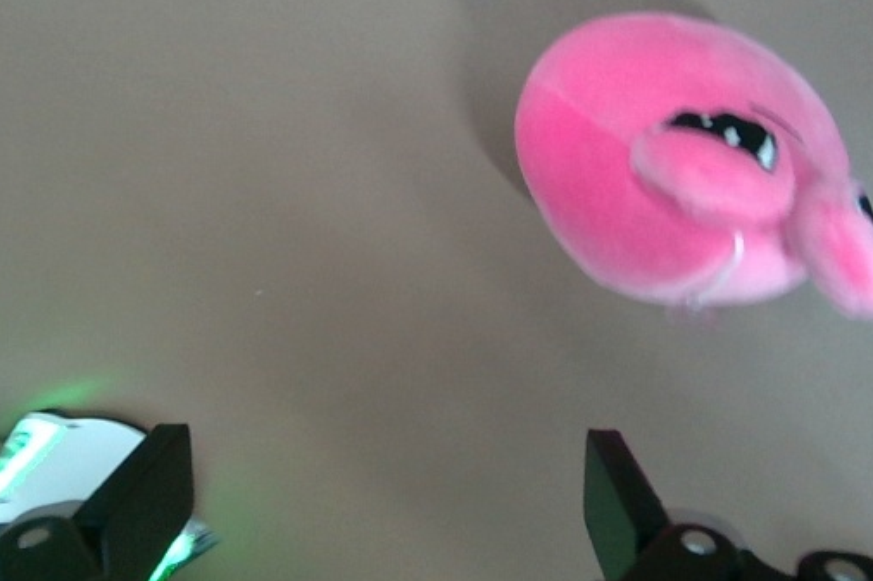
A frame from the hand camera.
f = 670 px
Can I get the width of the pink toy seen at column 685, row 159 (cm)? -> 15.9 cm
